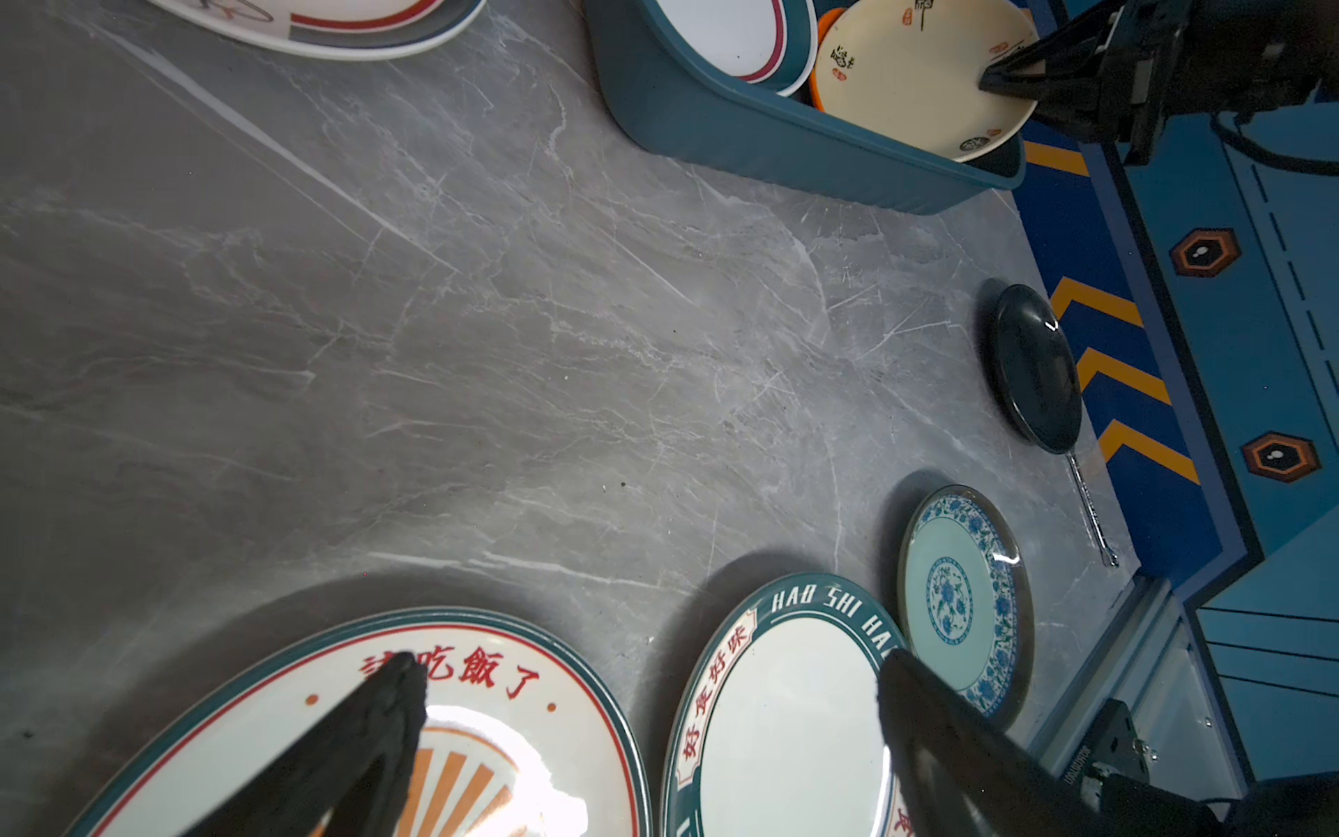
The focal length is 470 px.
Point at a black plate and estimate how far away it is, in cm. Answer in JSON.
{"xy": [1029, 350], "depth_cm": 44.6}
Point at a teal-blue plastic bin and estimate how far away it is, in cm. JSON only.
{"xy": [685, 111], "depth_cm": 23.1}
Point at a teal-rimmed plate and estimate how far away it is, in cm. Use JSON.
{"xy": [778, 765], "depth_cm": 23.9}
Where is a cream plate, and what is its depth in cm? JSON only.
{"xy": [527, 757], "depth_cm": 18.5}
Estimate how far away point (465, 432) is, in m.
0.198
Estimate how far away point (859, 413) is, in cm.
32.4
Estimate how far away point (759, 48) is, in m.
0.323
